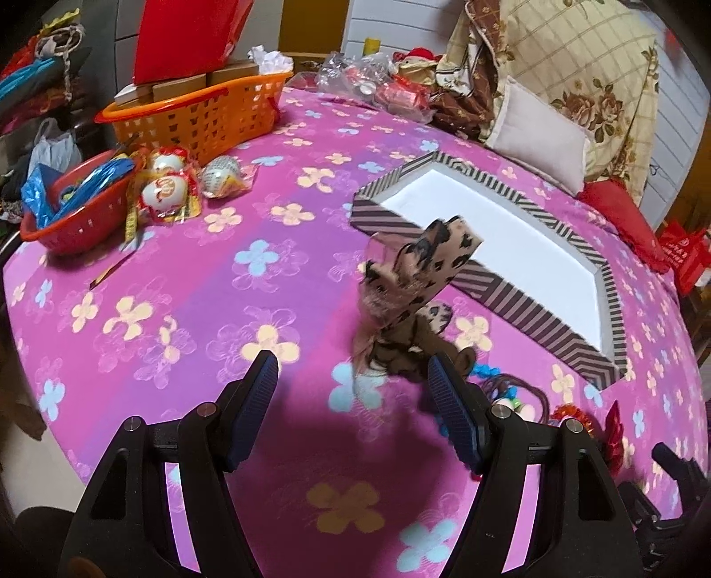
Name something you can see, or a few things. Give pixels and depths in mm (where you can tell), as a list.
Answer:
- leopard-print bow scrunchie (413, 289): 112 mm
- red bowl (77, 217)
- orange basket (200, 111): 252 mm
- white floor (522, 255): 292 mm

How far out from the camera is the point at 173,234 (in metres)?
0.231

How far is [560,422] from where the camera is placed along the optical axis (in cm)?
15.7

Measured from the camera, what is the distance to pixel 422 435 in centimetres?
15.2

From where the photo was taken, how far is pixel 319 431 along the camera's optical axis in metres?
0.147

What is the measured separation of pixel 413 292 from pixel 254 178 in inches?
10.93

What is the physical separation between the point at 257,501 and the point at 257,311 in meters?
0.132

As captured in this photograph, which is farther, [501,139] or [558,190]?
[501,139]

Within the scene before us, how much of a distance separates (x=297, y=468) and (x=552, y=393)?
211 mm

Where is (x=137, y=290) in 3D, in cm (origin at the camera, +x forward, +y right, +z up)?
(18.4, -18.4, 0.1)

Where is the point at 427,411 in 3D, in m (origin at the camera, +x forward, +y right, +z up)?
(0.163, 0.050, -0.079)

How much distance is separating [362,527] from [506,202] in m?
0.427

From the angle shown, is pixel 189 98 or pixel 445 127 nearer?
pixel 189 98

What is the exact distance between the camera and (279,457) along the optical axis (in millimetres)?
132

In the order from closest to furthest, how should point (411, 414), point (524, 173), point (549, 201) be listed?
point (411, 414)
point (549, 201)
point (524, 173)

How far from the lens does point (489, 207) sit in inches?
13.84

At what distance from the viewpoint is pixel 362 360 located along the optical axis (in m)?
0.170

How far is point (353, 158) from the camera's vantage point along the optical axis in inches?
15.39
